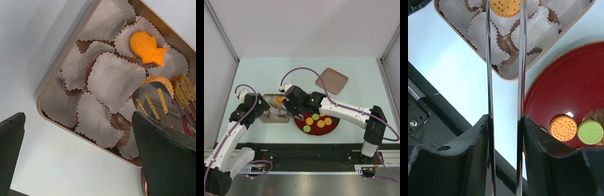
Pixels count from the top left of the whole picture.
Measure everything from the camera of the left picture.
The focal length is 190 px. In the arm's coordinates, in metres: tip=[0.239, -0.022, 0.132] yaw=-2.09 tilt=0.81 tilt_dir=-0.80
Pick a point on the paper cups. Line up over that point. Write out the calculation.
Paper cups: at (114, 76)
Where the gripper would land: (57, 99)
Offset right in the image ≈ 0.090 m
Offset up in the image ≈ 0.030 m
Image right, in the arm's axes = (cos(yaw), sin(yaw)) = (cos(-2.09), sin(-2.09)) = (-0.496, -0.868)
Image up, in the arm's axes = (-sin(yaw), cos(yaw)) = (0.868, -0.496)
Move = offset right × image right + offset up × image up = 0.090 × (-0.496, -0.868) + 0.030 × (0.868, -0.496) = (-0.019, -0.093) m
Target = tip + move = (0.239, -0.022) + (-0.019, -0.093) = (0.220, -0.115) m
Length of the move = √((-0.019)² + (-0.093)²) = 0.095 m
Lined up before moving (within 0.02 m)? 0.095 ≥ 0.02, so no
